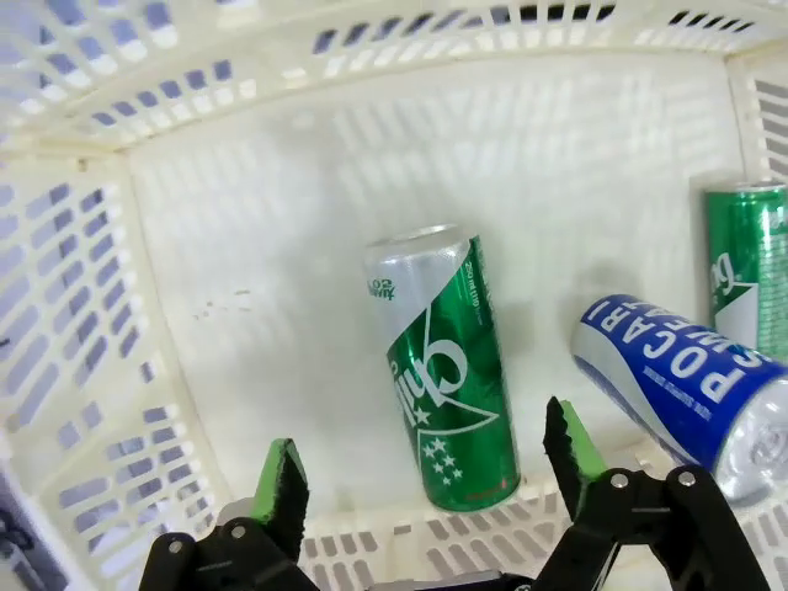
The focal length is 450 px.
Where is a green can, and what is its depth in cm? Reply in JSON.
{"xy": [443, 371], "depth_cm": 18.0}
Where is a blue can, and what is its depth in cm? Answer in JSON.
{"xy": [677, 388], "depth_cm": 13.5}
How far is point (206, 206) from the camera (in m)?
0.212
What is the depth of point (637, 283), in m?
0.221
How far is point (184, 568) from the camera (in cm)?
7.6
